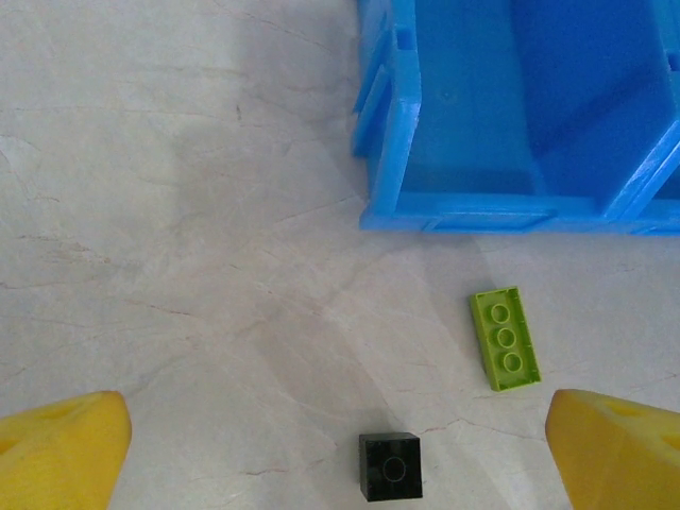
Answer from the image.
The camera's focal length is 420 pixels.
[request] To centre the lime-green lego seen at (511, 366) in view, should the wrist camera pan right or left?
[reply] Right
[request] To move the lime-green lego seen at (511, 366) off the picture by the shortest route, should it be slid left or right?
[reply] Right
